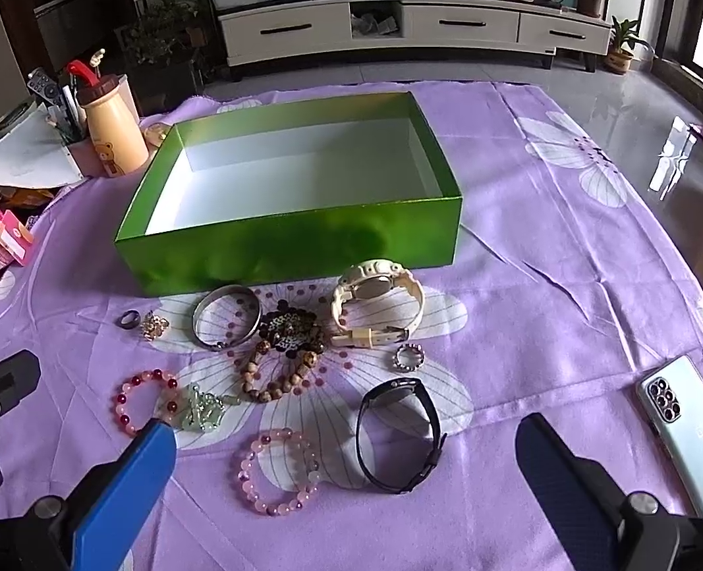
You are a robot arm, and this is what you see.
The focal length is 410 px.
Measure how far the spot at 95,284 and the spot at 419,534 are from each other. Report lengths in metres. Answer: It's about 0.372 metres.
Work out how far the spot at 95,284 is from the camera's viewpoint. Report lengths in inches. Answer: Looks like 14.1 inches.
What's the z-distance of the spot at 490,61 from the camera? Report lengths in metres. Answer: It's about 1.820 metres away.
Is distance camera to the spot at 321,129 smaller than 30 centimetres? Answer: No
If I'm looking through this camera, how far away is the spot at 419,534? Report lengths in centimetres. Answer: I'd estimate 20.7 centimetres.
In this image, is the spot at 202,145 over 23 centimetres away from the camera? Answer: Yes
